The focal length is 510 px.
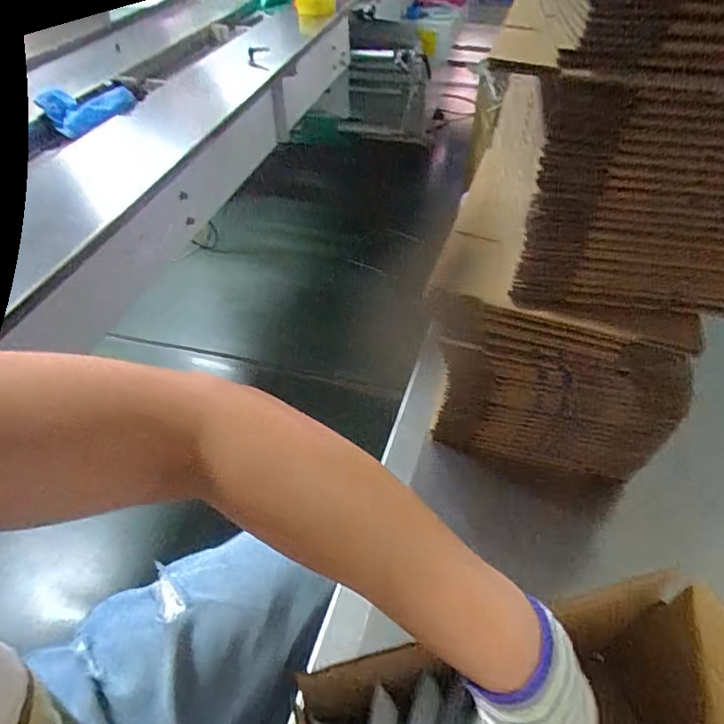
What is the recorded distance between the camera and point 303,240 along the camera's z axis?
2161 mm

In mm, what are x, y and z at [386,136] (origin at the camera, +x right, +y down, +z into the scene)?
(93, -864, 1945)

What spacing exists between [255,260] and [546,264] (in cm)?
177.5

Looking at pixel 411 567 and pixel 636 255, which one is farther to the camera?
pixel 636 255

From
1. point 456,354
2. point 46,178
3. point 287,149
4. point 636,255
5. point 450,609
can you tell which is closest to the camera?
point 450,609

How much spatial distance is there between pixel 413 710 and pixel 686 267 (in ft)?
1.146

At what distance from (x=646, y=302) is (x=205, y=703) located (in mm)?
502

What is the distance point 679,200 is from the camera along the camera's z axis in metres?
0.344

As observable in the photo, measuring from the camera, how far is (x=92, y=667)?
43.6 cm

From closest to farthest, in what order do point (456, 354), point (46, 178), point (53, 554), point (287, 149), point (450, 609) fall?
point (450, 609) < point (456, 354) < point (53, 554) < point (46, 178) < point (287, 149)

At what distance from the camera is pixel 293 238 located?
86.48 inches

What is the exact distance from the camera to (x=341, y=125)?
1.885 meters

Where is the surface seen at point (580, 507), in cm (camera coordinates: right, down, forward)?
(24.4, 16.3, 56.6)

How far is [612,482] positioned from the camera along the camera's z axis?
1.754ft

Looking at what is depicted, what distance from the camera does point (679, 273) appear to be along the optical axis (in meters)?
0.379

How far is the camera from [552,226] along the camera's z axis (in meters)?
0.371

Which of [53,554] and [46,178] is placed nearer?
[53,554]

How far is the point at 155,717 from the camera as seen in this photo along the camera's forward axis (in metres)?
0.427

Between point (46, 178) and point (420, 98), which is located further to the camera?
point (420, 98)

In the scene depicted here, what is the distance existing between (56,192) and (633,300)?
6.087 ft

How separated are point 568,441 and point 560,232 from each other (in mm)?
227

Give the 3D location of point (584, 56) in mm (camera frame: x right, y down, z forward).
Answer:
(131, -181, 301)

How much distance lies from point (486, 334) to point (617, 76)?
0.207 meters
